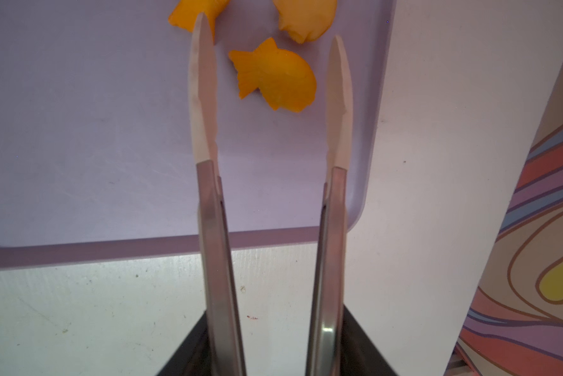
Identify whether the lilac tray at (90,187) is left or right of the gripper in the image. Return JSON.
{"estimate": "left"}

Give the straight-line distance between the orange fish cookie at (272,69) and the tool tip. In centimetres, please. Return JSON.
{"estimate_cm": 13.9}

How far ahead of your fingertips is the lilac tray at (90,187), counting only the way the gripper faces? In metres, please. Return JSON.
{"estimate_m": 0.075}

